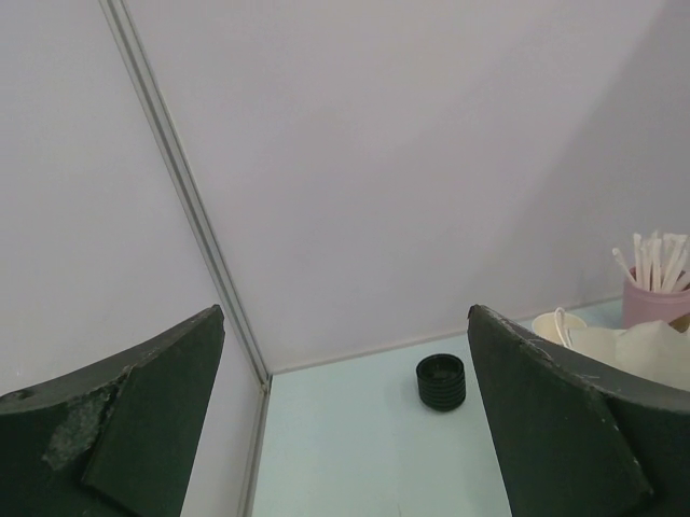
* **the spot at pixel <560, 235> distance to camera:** 92 centimetres
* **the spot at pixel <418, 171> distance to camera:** 84 centimetres
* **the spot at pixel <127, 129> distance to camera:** 66 centimetres
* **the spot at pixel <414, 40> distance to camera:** 74 centimetres
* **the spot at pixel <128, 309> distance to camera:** 56 centimetres
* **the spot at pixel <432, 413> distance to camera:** 80 centimetres
